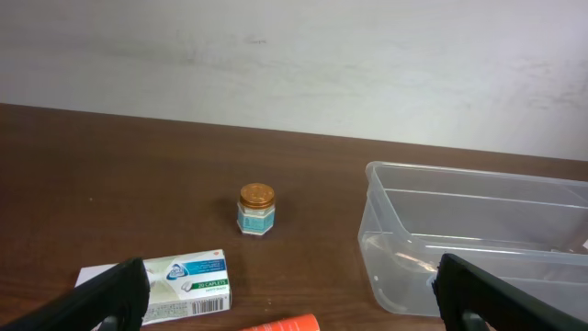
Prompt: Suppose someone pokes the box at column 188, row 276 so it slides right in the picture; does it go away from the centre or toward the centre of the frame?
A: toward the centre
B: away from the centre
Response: A

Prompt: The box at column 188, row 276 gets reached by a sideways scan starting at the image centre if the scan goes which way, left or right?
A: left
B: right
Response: A

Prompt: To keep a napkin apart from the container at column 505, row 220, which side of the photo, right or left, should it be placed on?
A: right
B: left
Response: B

